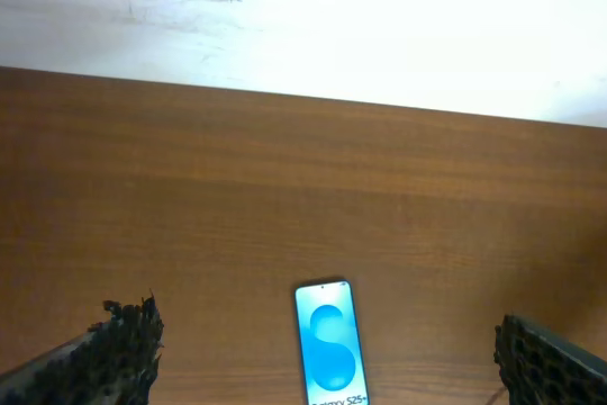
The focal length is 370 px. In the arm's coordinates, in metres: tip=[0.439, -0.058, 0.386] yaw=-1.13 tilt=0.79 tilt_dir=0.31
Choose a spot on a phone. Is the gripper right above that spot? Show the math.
Phone: pixel (333, 367)
Going straight down, the gripper lands at: (294, 328)
Error right in the picture: about 0.050 m
Error up in the picture: about -0.047 m
Picture right, in the arm's axes = (cos(yaw), sin(yaw)) = (cos(-1.13), sin(-1.13)) = (0.427, -0.904)
Picture up, in the arm's axes = (-sin(yaw), cos(yaw)) = (0.904, 0.427)
Move = error right * picture right + error up * picture up = 0.050 * (0.427, -0.904) + (-0.047) * (0.904, 0.427) = (-0.021, -0.065) m
New position = tip + move = (0.439, -0.058) + (-0.021, -0.065) = (0.418, -0.123) m
Distance to move = sqrt((-0.021)^2 + (-0.065)^2) = 0.068 m
Lined up (within 0.02 m)? 0.068 >= 0.02, so no
